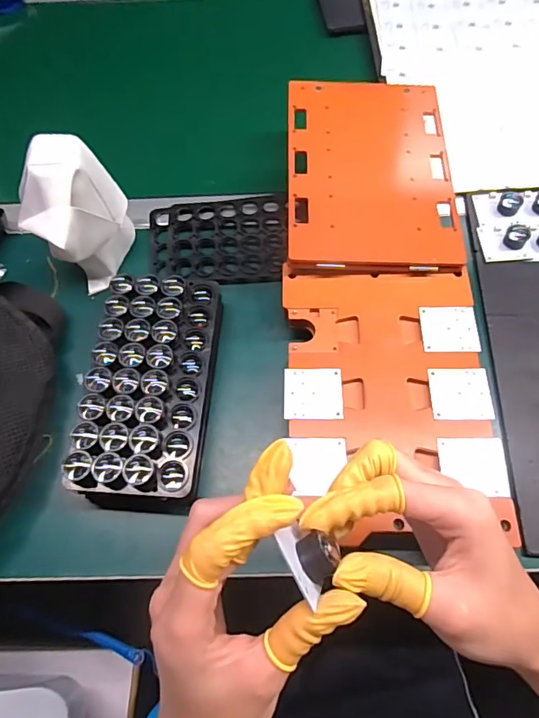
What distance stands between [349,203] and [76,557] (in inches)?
15.96

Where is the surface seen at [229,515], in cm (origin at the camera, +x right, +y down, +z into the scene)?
(-1.8, 7.0, 21.1)

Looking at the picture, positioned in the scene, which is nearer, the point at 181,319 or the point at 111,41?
the point at 181,319

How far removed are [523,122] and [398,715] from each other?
0.67 metres

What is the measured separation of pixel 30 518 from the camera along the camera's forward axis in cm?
39.6

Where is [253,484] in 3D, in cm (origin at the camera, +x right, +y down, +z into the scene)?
(-0.7, 6.0, 22.5)

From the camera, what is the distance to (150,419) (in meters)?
0.37

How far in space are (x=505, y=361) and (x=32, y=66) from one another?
850 mm

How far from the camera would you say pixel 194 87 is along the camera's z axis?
78.3cm

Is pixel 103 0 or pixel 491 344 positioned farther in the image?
pixel 103 0

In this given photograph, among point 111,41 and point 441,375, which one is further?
point 111,41

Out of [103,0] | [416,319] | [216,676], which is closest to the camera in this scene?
[216,676]

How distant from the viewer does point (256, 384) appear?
1.443 feet

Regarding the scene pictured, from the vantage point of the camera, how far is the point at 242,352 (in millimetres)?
454

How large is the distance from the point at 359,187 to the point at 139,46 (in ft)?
1.71

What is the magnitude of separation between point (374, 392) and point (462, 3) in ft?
1.93

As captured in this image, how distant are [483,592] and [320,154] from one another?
1.322 ft

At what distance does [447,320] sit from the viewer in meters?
0.42

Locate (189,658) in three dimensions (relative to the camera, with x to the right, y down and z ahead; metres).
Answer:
(-0.035, 0.130, 0.206)

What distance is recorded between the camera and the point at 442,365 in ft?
1.31

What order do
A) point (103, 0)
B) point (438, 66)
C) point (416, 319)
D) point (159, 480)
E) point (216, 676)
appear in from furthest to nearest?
point (103, 0), point (438, 66), point (416, 319), point (159, 480), point (216, 676)

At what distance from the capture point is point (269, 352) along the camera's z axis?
45.1 cm

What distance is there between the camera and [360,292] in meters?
0.43
